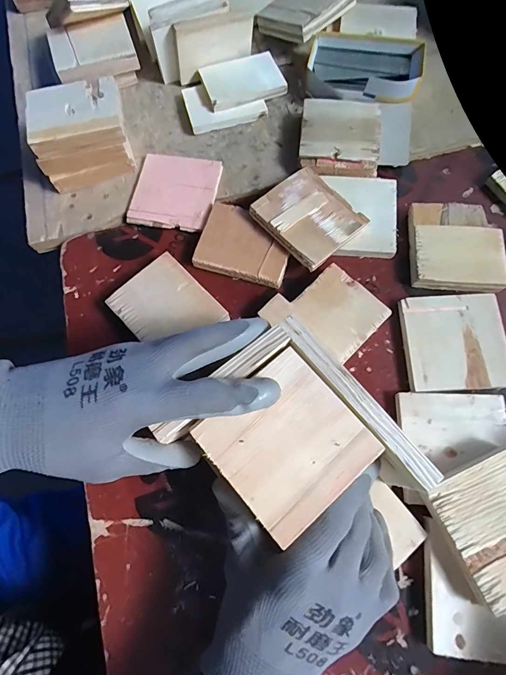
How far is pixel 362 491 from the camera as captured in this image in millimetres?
240

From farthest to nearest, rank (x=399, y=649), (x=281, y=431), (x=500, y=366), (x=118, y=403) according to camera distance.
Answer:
(x=500, y=366) → (x=399, y=649) → (x=281, y=431) → (x=118, y=403)

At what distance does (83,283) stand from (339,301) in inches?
10.20

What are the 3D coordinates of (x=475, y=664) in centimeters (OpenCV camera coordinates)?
(16.4, 24.1, 26.7)

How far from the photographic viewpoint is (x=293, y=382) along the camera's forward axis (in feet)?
0.813

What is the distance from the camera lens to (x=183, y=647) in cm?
27.6

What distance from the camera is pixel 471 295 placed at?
0.350 meters

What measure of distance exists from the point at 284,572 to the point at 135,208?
14.16 inches

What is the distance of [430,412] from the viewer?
1.037 feet

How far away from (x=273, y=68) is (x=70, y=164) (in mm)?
255

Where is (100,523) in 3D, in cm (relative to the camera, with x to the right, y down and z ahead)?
(-12.7, 15.5, 30.4)

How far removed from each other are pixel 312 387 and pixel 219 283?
17.4 centimetres

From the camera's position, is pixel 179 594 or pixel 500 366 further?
pixel 500 366

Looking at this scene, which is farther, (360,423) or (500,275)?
(500,275)

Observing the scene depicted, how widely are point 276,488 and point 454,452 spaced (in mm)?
173

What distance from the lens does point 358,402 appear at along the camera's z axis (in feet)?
0.791

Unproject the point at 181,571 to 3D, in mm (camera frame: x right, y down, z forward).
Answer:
(-57, 188, 292)

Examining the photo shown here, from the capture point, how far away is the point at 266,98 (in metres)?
0.426

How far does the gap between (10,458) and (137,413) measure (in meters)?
0.077

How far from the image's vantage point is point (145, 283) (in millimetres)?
347

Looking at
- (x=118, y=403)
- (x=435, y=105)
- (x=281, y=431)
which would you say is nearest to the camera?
(x=118, y=403)

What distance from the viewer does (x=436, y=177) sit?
40.9cm

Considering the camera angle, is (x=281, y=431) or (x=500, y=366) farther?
(x=500, y=366)
